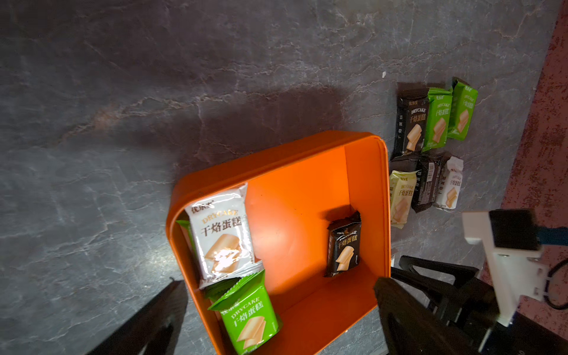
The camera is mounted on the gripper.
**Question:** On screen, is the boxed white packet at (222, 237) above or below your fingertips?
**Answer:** In the photo, the boxed white packet at (222, 237) is above the fingertips.

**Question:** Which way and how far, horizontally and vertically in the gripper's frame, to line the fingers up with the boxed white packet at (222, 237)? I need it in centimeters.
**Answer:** You'd move 4.7 cm left and 2.3 cm down.

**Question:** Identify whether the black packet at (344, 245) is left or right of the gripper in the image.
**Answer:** Right, as far as I can tell.

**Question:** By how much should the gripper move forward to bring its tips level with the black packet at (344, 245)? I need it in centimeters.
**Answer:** Around 11.5 cm to go.

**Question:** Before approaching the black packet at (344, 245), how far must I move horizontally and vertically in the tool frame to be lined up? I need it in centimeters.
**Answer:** It's 7.4 cm right and 8.9 cm down in the gripper's frame.

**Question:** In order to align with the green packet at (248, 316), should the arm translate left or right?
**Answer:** left

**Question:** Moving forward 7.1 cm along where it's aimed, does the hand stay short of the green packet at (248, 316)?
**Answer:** no

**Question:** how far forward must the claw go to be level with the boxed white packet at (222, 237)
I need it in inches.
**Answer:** 2.3 in or so.

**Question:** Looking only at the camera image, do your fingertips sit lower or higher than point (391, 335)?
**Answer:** In the camera image, the fingertips appear higher than point (391, 335).

